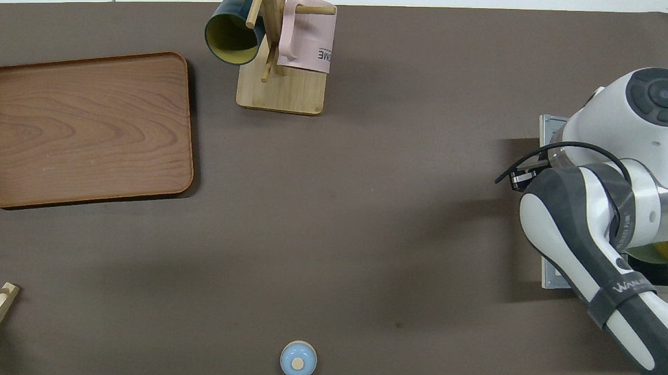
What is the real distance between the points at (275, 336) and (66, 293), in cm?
38.4
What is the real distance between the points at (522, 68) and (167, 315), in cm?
80.0
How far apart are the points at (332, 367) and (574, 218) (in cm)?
50.5
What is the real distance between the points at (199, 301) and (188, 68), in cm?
43.4
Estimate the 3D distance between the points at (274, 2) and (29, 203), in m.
0.57
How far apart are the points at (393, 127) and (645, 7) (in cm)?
52.9
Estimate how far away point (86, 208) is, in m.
0.84
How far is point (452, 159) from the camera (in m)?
0.86
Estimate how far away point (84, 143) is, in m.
0.85
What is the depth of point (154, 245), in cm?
84.9
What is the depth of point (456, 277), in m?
0.84
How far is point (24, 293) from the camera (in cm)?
83.7
